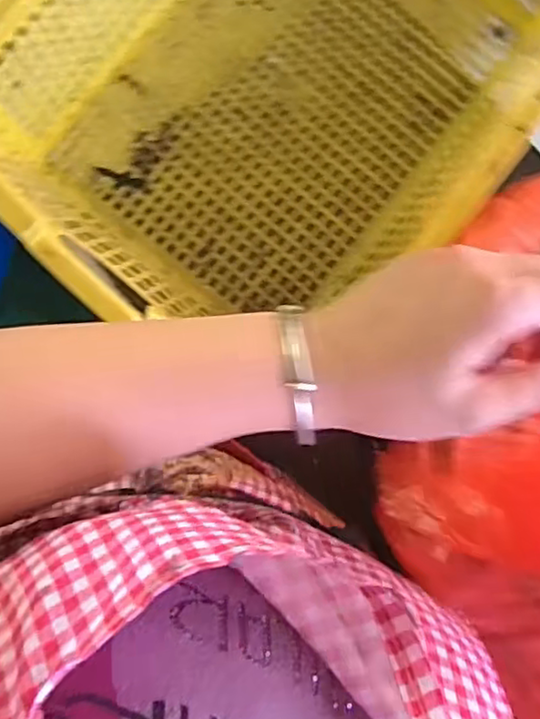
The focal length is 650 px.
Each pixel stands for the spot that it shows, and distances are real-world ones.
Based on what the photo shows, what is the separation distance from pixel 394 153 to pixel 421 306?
0.382m

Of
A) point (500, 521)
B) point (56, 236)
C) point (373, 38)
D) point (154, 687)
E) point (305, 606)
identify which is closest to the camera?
point (154, 687)

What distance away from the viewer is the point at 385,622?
0.744 ft

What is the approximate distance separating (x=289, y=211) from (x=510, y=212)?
205mm

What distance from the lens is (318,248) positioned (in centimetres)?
58.8

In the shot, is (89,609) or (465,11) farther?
(465,11)

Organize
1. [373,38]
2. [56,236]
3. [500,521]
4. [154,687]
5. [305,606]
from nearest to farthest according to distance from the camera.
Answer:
1. [154,687]
2. [305,606]
3. [500,521]
4. [56,236]
5. [373,38]

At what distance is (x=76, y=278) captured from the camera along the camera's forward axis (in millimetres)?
435

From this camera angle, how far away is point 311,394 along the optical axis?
262 millimetres

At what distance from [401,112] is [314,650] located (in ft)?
1.645

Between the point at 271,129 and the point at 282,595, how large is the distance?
45.4 cm

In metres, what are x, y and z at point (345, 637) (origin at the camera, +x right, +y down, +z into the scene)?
(0.026, 0.093, 0.230)

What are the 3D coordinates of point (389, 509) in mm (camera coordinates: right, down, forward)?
(76, 93, 423)

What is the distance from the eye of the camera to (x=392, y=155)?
59.4 centimetres

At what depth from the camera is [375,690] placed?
0.221 meters

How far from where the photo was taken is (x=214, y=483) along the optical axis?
40.8 centimetres

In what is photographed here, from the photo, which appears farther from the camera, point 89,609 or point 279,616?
point 279,616

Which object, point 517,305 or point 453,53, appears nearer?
point 517,305

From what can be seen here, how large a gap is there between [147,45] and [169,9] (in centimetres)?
4.0

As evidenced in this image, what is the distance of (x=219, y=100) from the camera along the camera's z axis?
0.581 metres

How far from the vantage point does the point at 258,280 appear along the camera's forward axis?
584 millimetres

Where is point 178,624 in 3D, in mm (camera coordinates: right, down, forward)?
(-29, 84, 216)

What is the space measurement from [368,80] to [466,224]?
20.4 cm
